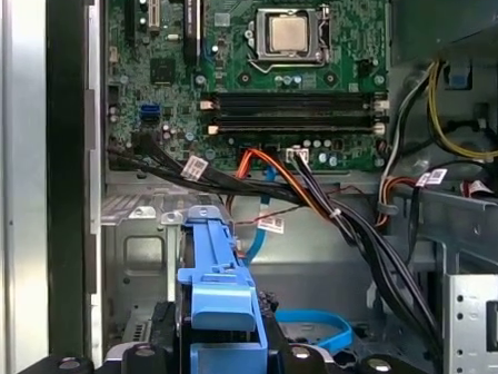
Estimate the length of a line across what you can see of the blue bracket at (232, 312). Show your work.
Actual size ≈ 2.1 cm
Endpoints: (191, 317), (260, 310)
Size in the image = √((260 - 191)² + (317 - 310)²) = 69 px
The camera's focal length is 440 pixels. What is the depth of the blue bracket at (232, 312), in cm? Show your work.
Depth = focal length · actual size / size in the image = 440 · 2.1 / 69 = 13.4 cm
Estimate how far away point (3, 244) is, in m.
0.404
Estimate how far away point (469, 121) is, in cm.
39.3
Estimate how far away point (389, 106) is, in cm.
39.2
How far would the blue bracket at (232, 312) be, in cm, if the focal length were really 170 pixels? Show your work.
Depth = focal length · actual size / size in the image = 170 · 2.1 / 69 = 5.2 cm
